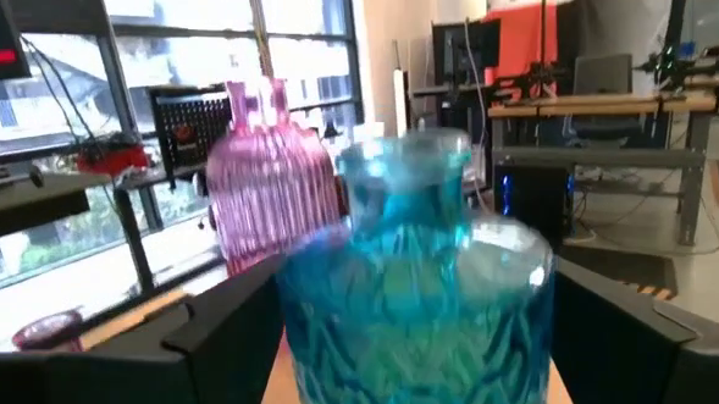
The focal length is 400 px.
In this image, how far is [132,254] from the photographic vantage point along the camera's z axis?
2.123 metres

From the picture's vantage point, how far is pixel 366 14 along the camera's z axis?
169.46 inches

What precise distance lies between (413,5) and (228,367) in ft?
16.816

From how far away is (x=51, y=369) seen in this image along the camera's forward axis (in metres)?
0.037

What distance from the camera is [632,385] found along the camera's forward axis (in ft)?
0.219

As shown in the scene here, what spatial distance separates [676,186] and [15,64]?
11.193 ft

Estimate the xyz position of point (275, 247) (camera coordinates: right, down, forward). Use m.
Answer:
(-0.039, 0.021, 0.186)

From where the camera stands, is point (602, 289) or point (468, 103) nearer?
point (602, 289)

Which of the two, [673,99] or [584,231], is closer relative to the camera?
[673,99]

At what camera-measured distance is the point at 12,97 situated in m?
2.628

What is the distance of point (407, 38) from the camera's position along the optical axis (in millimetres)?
4623

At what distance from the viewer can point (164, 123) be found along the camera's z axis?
1.793 metres

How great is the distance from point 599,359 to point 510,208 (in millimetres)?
2685

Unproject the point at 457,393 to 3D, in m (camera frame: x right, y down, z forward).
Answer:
(0.017, 0.034, 0.069)

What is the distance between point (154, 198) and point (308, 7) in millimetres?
2482

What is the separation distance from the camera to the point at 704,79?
2.294 meters

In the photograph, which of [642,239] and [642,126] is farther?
[642,126]

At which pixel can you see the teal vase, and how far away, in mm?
[413,299], 69 mm
